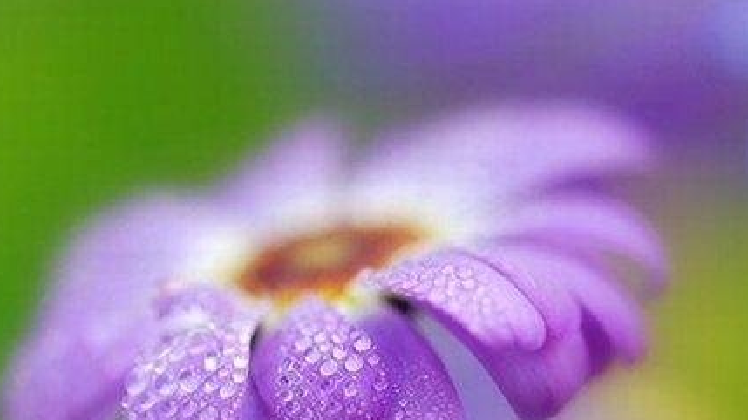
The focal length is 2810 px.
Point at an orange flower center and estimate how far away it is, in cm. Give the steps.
Pixel: (321, 260)
Opposite edges: (238, 283), (419, 234)
Size in pixels = sqrt((419 - 238)^2 + (283 - 234)^2) = 188 px
Physical size ≈ 1.0 cm
Distance = focal length * physical size / size in pixels = 2810 * 1.0 / 188 = 14.9 cm
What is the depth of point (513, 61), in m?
0.187
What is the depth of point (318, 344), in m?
0.136
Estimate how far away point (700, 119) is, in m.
0.175
